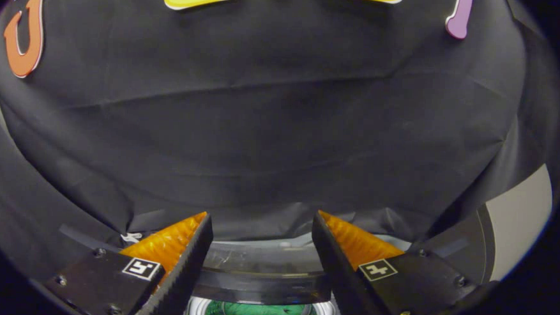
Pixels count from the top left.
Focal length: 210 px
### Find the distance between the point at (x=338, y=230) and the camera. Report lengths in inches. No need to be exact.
5 in

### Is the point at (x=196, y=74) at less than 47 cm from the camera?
Yes

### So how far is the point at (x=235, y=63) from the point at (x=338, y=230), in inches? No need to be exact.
11 in

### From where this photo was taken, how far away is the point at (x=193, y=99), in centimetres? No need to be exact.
31 cm

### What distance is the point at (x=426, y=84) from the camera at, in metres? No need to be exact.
0.32 m

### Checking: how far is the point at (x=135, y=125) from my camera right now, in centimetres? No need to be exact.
34 cm

